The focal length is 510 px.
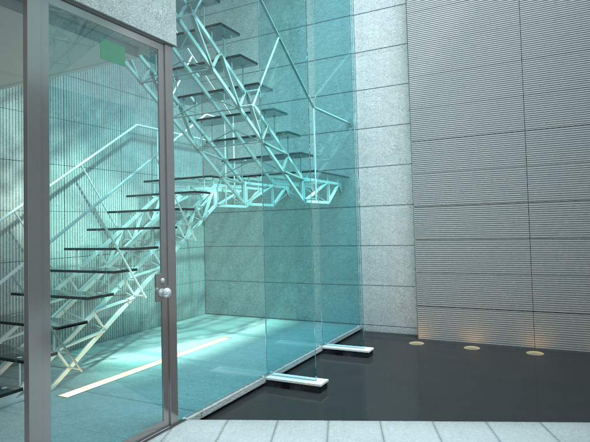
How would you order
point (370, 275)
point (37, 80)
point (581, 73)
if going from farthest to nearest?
1. point (370, 275)
2. point (581, 73)
3. point (37, 80)

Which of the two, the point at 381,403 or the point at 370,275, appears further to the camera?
the point at 370,275

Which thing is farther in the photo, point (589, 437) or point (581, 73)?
point (581, 73)

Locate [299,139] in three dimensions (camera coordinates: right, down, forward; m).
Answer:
(0.03, -0.44, 3.50)

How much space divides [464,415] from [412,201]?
2323 mm

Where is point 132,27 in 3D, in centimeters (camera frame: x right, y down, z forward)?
(-81, -88, 255)

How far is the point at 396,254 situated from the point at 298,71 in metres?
2.34

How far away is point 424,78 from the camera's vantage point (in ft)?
15.8

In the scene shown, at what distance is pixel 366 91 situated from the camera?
5.28m

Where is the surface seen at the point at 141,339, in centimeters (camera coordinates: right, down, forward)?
(-76, 68, 253)

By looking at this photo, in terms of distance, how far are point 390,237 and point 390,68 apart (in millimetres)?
1719

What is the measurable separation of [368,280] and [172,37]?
129 inches

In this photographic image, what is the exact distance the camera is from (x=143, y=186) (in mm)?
2588

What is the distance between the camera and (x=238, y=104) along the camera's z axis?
3.39m

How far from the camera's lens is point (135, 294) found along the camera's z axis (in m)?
2.51

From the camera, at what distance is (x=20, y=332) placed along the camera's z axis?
3824mm

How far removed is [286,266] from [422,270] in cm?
180

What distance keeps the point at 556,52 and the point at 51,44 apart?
395 centimetres

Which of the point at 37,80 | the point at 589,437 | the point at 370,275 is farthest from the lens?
the point at 370,275

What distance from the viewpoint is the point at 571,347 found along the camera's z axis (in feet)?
13.8

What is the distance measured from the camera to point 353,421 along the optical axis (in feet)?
8.80

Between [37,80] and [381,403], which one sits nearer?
[37,80]

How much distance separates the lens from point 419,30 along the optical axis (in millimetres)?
4869
